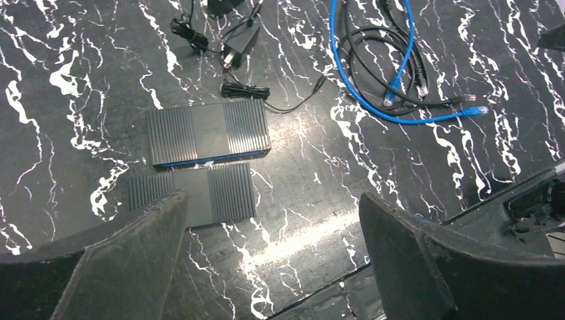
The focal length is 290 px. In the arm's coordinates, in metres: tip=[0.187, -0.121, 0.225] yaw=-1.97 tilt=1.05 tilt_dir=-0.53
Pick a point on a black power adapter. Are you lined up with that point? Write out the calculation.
Black power adapter: at (240, 41)
Going straight down, the gripper lands at: (237, 204)
Offset right in the image: about -0.001 m
Offset up in the image: about 0.199 m
Image right, in the arm's axes = (cos(yaw), sin(yaw)) = (cos(-1.97), sin(-1.97)) = (-0.389, -0.921)
Image up, in the arm's axes = (-sin(yaw), cos(yaw)) = (0.921, -0.389)
Move = offset right * image right + offset up * image up = -0.001 * (-0.389, -0.921) + 0.199 * (0.921, -0.389) = (0.184, -0.076) m
New position = tip + move = (0.187, -0.121) + (0.184, -0.076) = (0.371, -0.197) m
Length of the move = sqrt(0.184^2 + (-0.076)^2) = 0.199 m
Lined up (within 0.02 m)? 0.199 >= 0.02, so no
